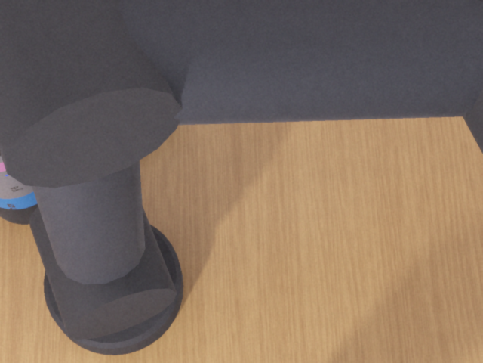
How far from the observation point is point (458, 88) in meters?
0.485

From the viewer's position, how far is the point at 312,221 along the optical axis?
87.2 cm

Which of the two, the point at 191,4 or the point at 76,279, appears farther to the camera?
the point at 76,279

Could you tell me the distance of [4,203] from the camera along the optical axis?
823 millimetres

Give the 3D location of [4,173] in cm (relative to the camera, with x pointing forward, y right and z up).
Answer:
(76.3, -18.8, 0.6)

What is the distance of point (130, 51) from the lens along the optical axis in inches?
17.62

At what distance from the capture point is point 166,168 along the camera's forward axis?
2.928 feet

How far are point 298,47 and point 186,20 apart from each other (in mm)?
55

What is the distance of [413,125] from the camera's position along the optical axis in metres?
0.906

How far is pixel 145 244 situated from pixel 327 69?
313 mm

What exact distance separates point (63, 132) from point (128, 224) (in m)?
0.198

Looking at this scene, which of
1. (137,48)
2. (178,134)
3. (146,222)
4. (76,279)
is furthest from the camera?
(178,134)

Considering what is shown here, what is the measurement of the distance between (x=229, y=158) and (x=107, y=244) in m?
0.272

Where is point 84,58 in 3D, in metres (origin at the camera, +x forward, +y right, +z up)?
(0.434, -0.071, 0.055)

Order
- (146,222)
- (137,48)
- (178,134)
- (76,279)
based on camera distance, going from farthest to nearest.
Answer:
1. (178,134)
2. (146,222)
3. (76,279)
4. (137,48)

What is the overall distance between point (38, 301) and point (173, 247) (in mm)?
127

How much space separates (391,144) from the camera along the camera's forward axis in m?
0.899

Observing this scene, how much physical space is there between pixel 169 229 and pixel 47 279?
120mm

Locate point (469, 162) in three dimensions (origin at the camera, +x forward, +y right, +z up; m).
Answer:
(0.892, 0.211, 0.018)

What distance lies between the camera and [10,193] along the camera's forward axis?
31.59 inches

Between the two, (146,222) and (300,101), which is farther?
(146,222)

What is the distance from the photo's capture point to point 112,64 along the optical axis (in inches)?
17.24

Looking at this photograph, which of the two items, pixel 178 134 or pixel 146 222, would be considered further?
pixel 178 134
